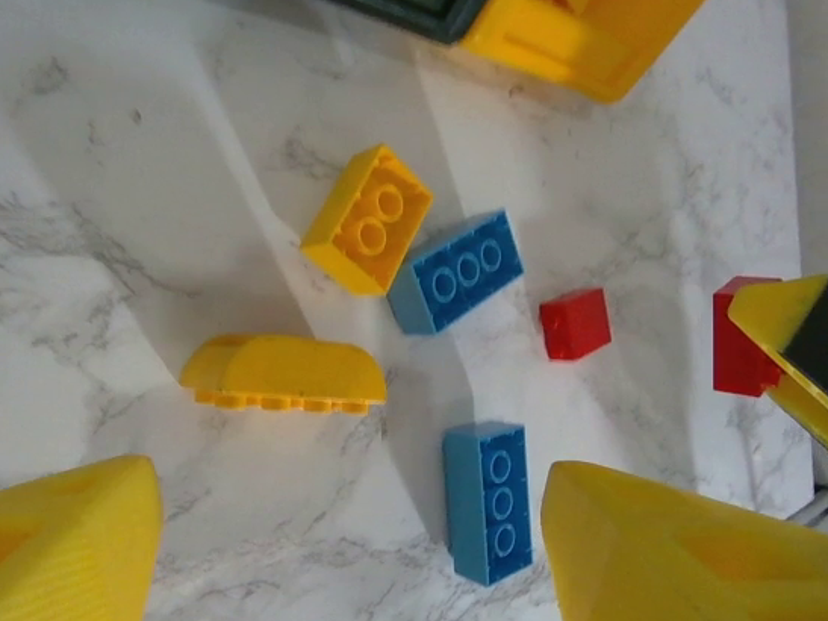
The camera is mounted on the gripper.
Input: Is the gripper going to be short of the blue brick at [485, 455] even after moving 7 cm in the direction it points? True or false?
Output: true
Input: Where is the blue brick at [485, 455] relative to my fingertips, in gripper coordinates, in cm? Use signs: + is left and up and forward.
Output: -5.7, -10.9, 12.3
